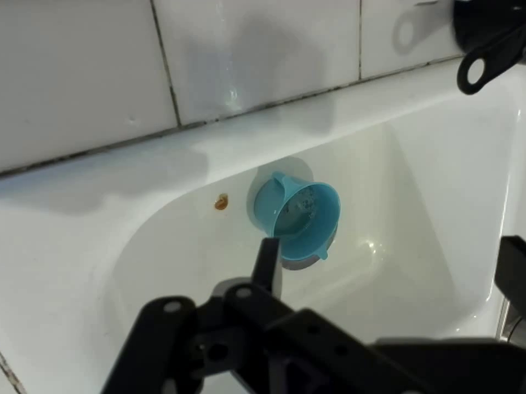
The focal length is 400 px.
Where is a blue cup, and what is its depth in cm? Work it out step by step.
Pixel: (323, 219)
Endpoints: (250, 211), (335, 233)
Apparent size = √((335 − 250)² + (233 − 211)²) = 88 px
Real size ≈ 10.6 cm
Depth = focal length × real size / apparent size = 400 × 10.6 / 88 = 48.2 cm
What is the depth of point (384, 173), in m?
0.58
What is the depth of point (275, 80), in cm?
20.4
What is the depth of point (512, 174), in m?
0.45
